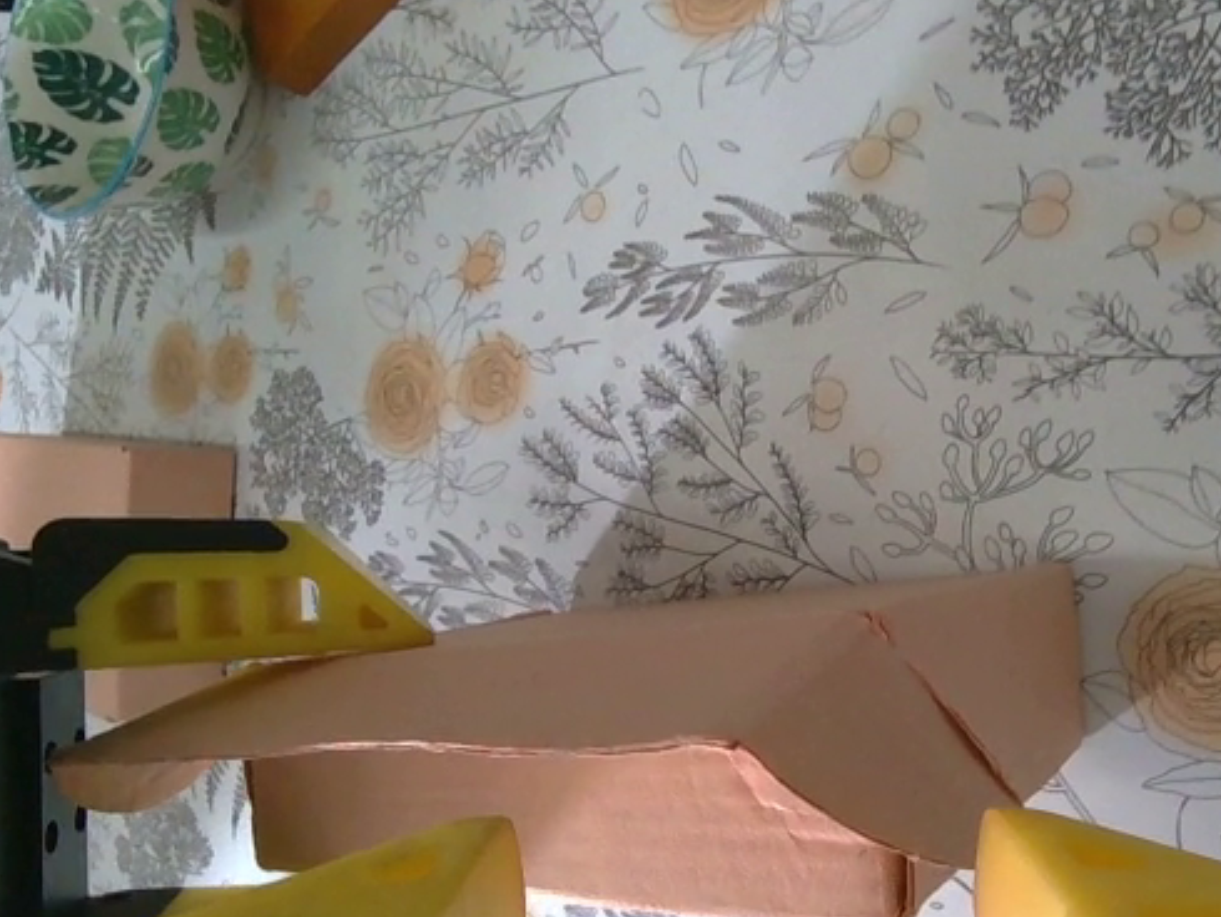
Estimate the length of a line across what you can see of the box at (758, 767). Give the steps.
Physical span ≈ 17.2 cm
Opposite edges: (255, 816), (1081, 737)
Span in pixels = √((1081 - 255)² + (816 - 737)²) = 830 px
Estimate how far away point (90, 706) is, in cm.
36.4
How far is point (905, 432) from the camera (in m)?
0.238
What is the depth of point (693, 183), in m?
0.272
